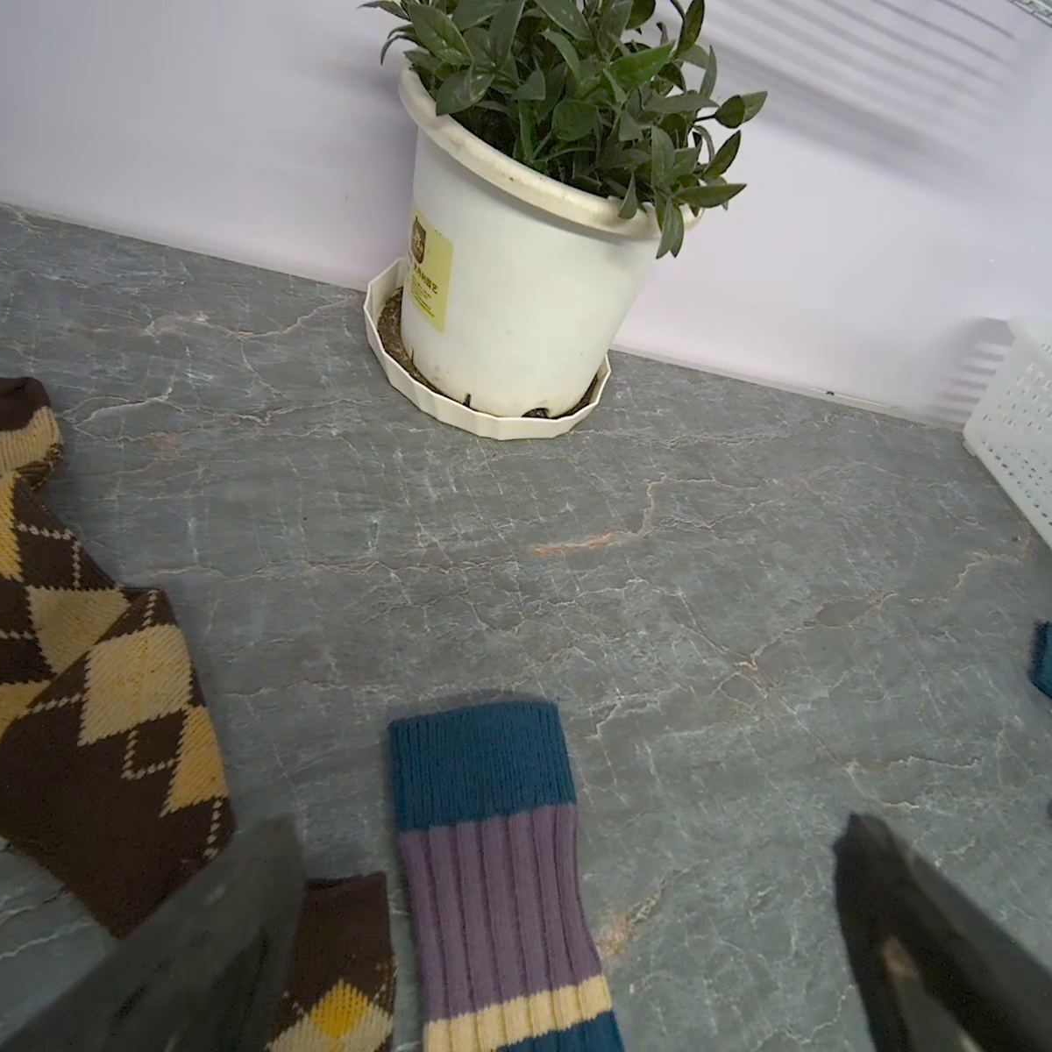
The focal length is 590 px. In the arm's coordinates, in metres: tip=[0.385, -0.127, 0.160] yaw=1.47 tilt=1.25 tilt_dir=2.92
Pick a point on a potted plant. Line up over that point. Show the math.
Potted plant: pixel (573, 162)
Spot straight below the gripper: (405, 987)
Error right in the picture ≈ 0.003 m
Error up in the picture ≈ 0.256 m
Picture right, in the arm's axes = (cos(yaw), sin(yaw)) = (cos(1.47), sin(1.47)) = (0.101, 0.995)
Picture up, in the arm's axes = (-sin(yaw), cos(yaw)) = (-0.995, 0.101)
Move = error right * picture right + error up * picture up = 0.003 * (0.101, 0.995) + 0.256 * (-0.995, 0.101) = (-0.254, 0.029) m
Target = tip + move = (0.385, -0.127) + (-0.254, 0.029) = (0.131, -0.098) m
Distance to move = sqrt((-0.254)^2 + 0.029^2) = 0.256 m
Lined up already (within 0.02 m)? 0.256 >= 0.02, so no
